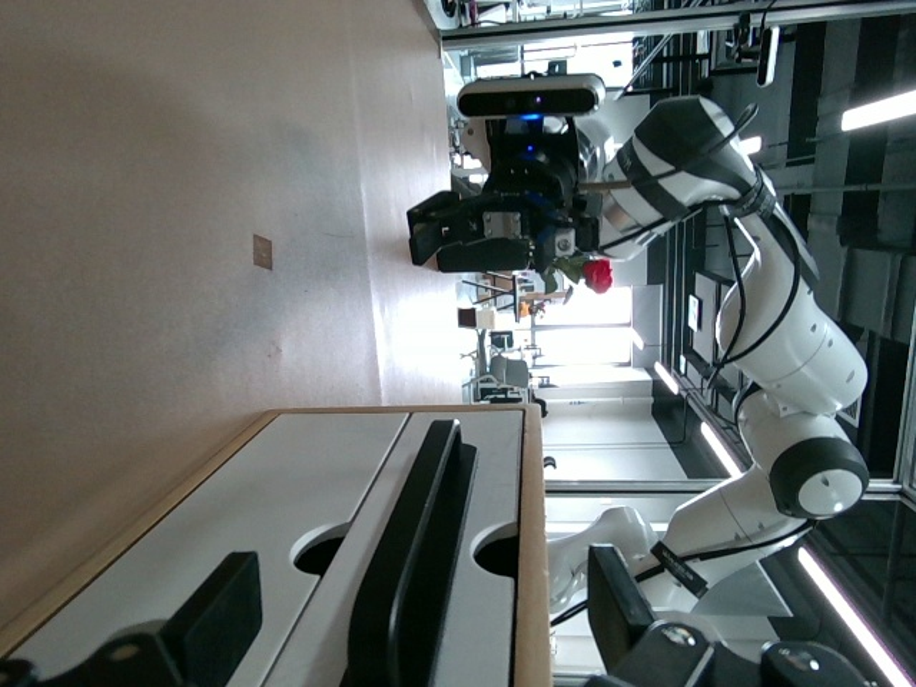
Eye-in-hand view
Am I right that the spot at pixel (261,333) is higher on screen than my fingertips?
yes
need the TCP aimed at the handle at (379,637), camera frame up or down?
down
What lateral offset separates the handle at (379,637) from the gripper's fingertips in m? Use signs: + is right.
-0.014
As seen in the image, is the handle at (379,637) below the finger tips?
yes
